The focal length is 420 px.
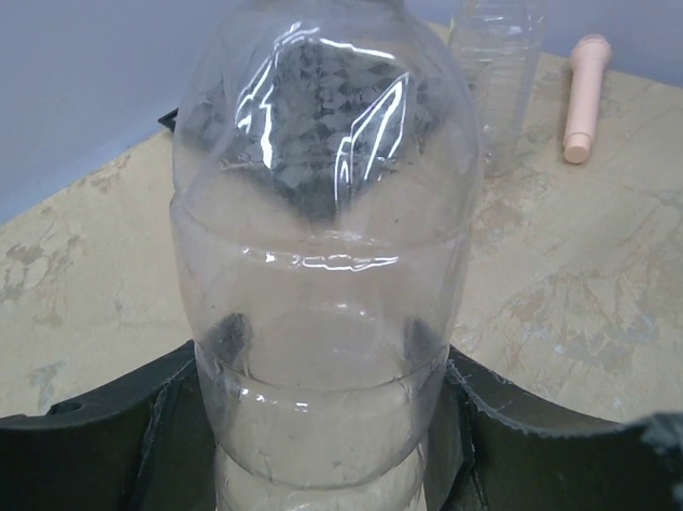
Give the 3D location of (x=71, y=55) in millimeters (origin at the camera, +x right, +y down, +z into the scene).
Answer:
(-330, -245, 515)

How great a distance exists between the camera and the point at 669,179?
442mm

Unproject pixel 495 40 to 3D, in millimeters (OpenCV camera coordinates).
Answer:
(131, -183, 354)

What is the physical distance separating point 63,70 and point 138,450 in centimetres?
59.7

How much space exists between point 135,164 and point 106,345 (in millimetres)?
276

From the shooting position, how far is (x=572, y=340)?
342 millimetres

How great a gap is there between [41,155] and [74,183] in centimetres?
5.1

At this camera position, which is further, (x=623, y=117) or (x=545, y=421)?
(x=623, y=117)

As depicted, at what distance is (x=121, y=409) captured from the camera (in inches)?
2.83

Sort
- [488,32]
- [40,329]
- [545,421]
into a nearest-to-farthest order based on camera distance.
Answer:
1. [545,421]
2. [488,32]
3. [40,329]

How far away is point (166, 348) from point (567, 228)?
40.2cm

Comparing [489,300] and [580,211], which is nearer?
[489,300]

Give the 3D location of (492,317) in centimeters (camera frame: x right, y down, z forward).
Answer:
(13.2, 5.5, 36.3)

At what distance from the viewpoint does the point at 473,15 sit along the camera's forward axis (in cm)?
34.8

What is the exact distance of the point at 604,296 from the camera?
36.4cm

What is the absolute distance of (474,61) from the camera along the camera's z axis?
371 millimetres

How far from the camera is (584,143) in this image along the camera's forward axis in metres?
0.453

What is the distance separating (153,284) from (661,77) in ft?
2.274

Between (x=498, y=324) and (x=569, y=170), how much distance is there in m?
0.224

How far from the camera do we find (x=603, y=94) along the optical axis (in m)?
0.546

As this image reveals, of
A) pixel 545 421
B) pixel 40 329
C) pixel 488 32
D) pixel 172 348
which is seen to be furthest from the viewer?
pixel 40 329

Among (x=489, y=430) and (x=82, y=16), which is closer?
(x=489, y=430)

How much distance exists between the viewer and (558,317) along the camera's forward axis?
0.356 meters
